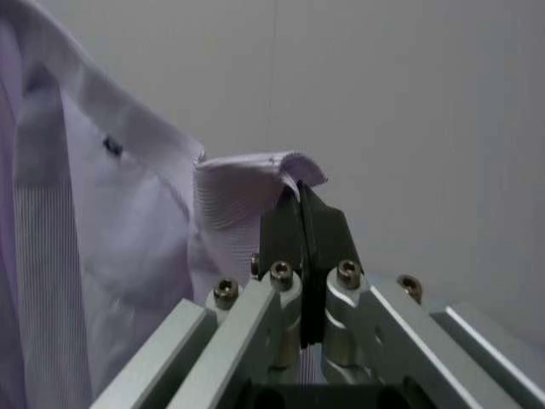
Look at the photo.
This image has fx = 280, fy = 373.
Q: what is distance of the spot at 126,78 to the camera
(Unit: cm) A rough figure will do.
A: The spot at 126,78 sits about 84cm away.
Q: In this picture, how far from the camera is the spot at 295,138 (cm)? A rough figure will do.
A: Roughly 65cm from the viewpoint.
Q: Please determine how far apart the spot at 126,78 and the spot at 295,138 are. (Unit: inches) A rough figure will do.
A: Straight line: 22in.
